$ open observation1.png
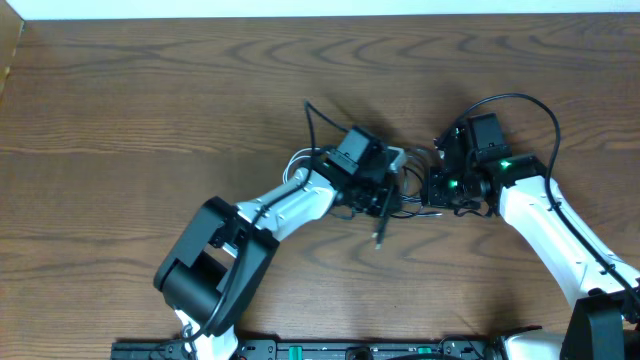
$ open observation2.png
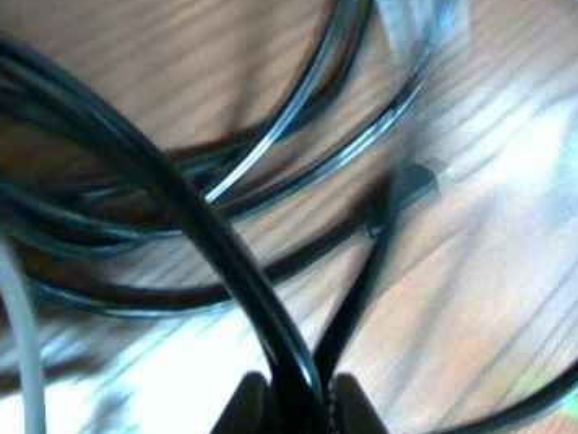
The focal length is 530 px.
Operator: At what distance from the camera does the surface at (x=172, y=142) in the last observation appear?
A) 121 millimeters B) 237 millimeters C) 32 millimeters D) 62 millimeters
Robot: A) 121 millimeters
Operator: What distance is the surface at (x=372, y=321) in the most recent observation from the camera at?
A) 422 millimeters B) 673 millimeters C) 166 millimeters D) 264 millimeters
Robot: C) 166 millimeters
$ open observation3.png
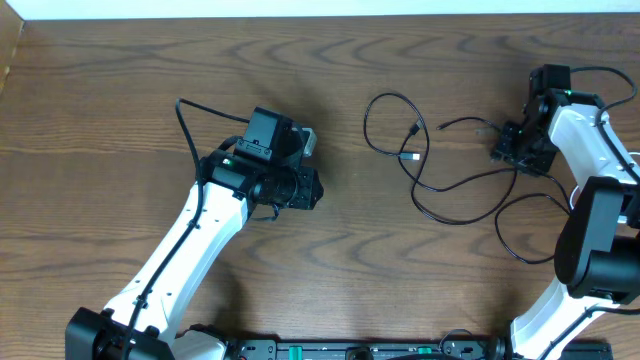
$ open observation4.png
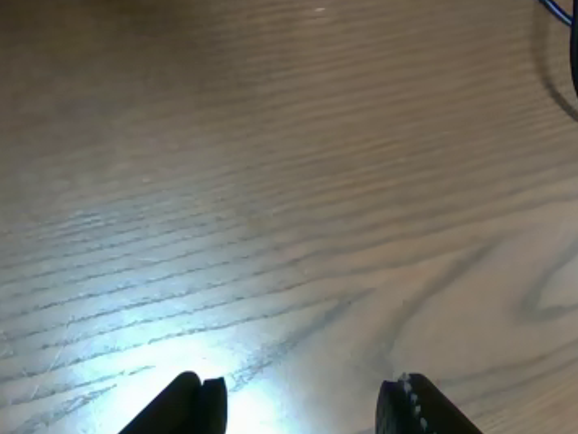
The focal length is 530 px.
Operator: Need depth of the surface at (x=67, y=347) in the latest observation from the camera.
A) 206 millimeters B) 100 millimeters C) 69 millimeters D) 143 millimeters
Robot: A) 206 millimeters
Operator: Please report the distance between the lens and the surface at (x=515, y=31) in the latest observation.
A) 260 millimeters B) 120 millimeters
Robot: A) 260 millimeters
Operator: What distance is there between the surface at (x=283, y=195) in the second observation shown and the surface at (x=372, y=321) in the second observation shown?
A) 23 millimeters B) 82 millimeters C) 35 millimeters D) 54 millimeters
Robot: D) 54 millimeters
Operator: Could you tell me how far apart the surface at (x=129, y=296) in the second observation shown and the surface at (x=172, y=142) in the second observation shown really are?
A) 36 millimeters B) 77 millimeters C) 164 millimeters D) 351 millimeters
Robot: A) 36 millimeters
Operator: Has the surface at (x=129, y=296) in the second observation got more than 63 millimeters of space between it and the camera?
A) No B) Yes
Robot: B) Yes
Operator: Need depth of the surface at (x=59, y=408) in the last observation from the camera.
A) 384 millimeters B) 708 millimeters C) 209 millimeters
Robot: C) 209 millimeters
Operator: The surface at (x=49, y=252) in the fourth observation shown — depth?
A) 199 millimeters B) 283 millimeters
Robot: A) 199 millimeters
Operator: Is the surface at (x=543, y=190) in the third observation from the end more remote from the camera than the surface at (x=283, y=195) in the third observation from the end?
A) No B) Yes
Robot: B) Yes
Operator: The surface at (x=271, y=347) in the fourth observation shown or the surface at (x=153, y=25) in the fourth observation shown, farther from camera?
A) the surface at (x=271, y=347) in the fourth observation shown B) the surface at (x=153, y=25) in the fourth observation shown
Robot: A) the surface at (x=271, y=347) in the fourth observation shown
